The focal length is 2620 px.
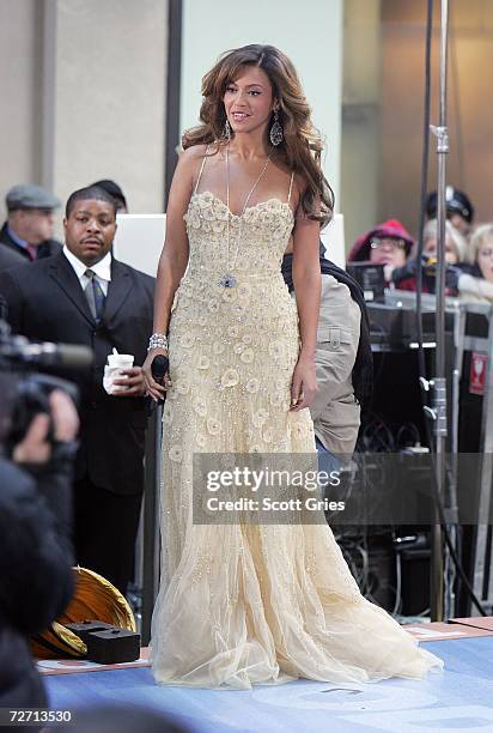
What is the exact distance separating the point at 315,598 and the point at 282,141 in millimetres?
1375

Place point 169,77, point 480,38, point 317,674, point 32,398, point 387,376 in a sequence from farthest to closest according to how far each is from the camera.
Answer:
point 480,38 > point 169,77 > point 387,376 > point 317,674 > point 32,398

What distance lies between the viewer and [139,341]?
9564 millimetres

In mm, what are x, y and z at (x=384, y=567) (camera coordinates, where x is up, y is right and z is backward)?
(-904, 623, -11814)

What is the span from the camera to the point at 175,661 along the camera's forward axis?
7576 mm

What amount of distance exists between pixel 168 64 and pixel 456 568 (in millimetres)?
5953

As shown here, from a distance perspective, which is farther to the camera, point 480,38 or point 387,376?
point 480,38

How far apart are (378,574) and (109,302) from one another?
2747mm

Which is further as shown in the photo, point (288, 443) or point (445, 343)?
point (445, 343)

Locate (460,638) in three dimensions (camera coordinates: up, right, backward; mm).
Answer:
(-928, 728, -8935)

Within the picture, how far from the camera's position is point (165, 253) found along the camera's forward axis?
7.94m

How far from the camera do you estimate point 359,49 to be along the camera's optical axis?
1981 cm

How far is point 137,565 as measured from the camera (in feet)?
36.6

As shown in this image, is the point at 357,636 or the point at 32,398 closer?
the point at 32,398

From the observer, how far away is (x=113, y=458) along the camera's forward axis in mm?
9315

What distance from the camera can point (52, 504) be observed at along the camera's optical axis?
3.80 m

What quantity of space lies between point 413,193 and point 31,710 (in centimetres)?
1792

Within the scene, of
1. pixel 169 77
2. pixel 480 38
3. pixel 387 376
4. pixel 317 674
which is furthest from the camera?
pixel 480 38

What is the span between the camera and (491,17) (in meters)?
21.7

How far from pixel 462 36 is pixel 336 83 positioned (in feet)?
14.5

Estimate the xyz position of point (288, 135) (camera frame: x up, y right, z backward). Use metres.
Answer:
(0.68, 0.13, -7.74)

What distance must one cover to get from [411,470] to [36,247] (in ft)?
8.81

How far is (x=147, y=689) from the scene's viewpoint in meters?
7.48
